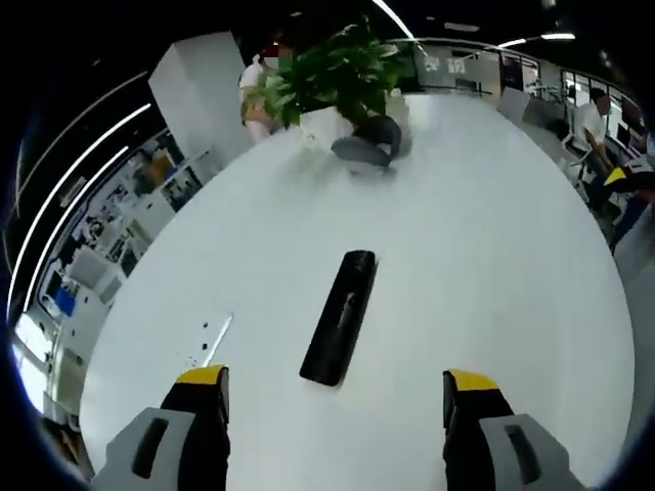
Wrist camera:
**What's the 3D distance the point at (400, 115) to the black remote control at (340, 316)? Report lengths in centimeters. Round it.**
46 cm

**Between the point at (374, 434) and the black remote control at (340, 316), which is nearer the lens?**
The point at (374, 434)

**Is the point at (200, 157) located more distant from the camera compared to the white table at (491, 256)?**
Yes

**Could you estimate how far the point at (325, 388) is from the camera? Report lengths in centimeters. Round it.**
18 cm

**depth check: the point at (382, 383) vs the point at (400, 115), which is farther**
The point at (400, 115)

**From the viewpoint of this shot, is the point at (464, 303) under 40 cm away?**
Yes

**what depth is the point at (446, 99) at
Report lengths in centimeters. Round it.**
78 cm

